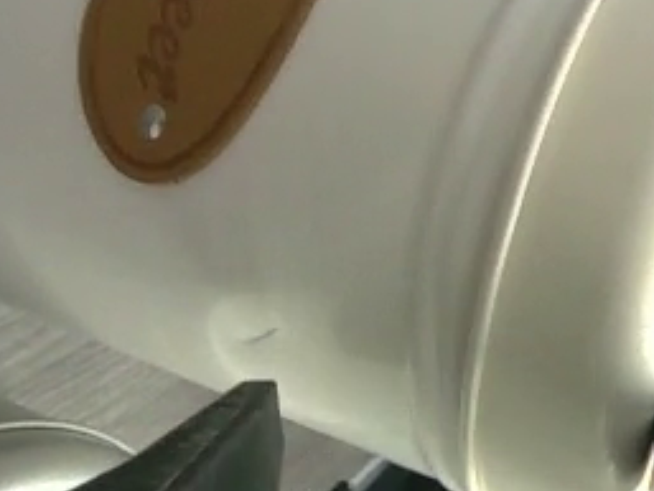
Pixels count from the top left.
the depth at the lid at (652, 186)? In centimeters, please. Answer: I'd estimate 12 cm.
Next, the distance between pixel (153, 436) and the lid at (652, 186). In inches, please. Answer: It comes to 9 in.
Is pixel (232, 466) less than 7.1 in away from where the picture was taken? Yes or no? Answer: yes
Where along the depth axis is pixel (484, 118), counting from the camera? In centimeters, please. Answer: That's 12 cm.
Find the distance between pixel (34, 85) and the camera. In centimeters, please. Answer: Roughly 17 cm.
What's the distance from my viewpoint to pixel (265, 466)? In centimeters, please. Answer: Roughly 14 cm from the viewpoint.
